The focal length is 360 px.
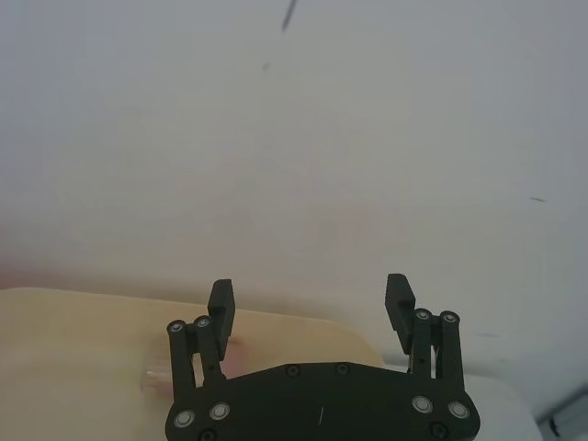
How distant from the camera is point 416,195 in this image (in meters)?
0.266

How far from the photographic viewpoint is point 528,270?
12.06 inches

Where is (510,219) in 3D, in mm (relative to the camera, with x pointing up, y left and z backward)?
(1, -164, -273)

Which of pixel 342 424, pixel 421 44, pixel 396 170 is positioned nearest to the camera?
pixel 342 424

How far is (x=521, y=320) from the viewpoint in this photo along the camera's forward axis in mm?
348

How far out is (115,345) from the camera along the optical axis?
0.333 meters

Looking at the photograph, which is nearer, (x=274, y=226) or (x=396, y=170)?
(x=396, y=170)

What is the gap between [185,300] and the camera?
1.153 feet

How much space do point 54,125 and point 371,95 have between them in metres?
0.211

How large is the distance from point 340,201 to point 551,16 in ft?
0.537

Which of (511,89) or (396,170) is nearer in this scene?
(511,89)

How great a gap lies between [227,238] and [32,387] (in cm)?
20.8

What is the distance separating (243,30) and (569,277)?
32.9 centimetres

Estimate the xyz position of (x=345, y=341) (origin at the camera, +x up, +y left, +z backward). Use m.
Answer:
(-0.109, -0.045, -0.325)

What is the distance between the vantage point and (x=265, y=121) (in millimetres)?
237

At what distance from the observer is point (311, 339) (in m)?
0.329

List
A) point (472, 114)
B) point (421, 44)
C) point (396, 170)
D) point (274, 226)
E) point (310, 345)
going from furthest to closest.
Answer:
point (310, 345) → point (274, 226) → point (396, 170) → point (472, 114) → point (421, 44)

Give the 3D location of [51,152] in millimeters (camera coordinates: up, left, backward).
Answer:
(49, 173, -254)

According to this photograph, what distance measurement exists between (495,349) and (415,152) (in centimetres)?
26.6

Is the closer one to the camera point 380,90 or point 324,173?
point 380,90

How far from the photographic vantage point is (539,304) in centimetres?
33.3

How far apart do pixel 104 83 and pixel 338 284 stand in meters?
0.240

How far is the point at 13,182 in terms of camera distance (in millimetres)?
271
